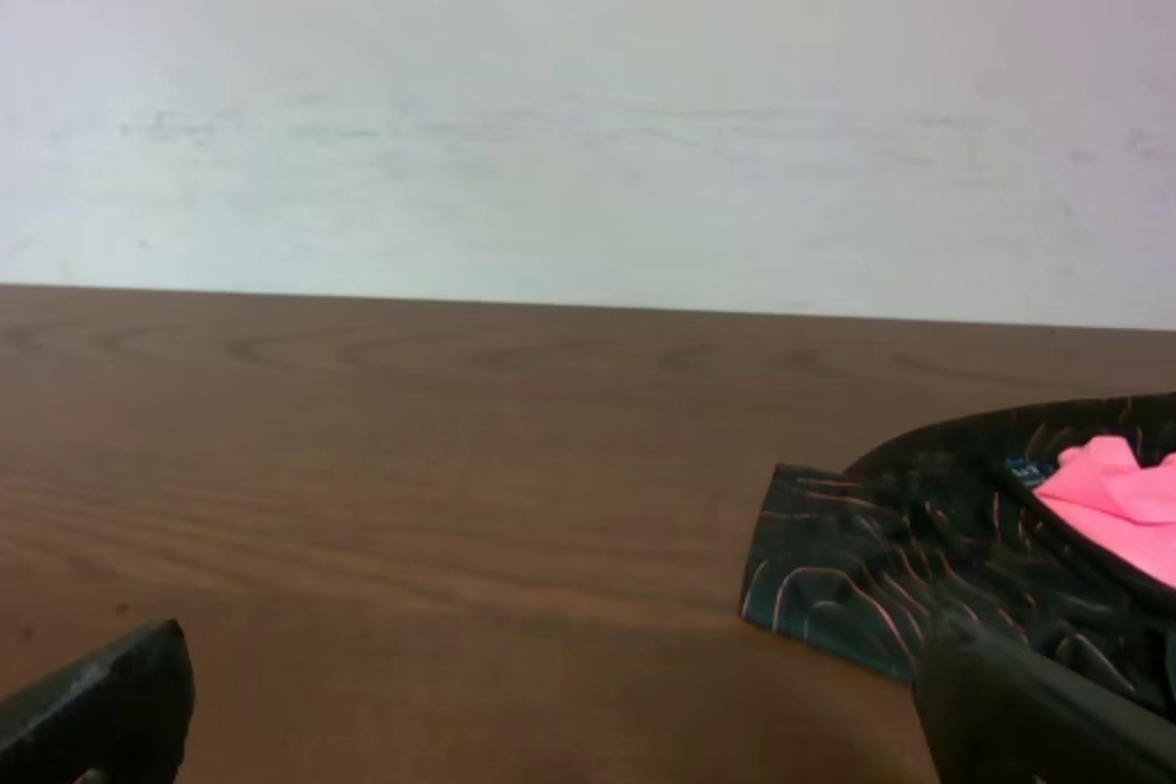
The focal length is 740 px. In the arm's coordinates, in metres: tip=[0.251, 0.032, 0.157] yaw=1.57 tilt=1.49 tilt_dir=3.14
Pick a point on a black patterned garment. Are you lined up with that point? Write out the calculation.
Black patterned garment: at (942, 548)
Spot straight below the gripper: below the image
Gap right in the image ~ 0.177 m
Gap up in the image ~ 0.203 m
Image right, in the arm's axes = (cos(yaw), sin(yaw)) = (cos(1.57), sin(1.57)) = (0.001, 1.000)
Image up, in the arm's axes = (-sin(yaw), cos(yaw)) = (-1.000, 0.001)
Move = gap right * image right + gap up * image up = 0.177 * (0.001, 1.000) + 0.203 * (-1.000, 0.001) = (-0.203, 0.177) m
Target = tip + move = (0.251, 0.032) + (-0.203, 0.177) = (0.048, 0.209) m
Distance to move = sqrt((-0.203)**2 + 0.177**2) = 0.269 m
Lined up (within 0.02 m)? 0.269 >= 0.02, so no
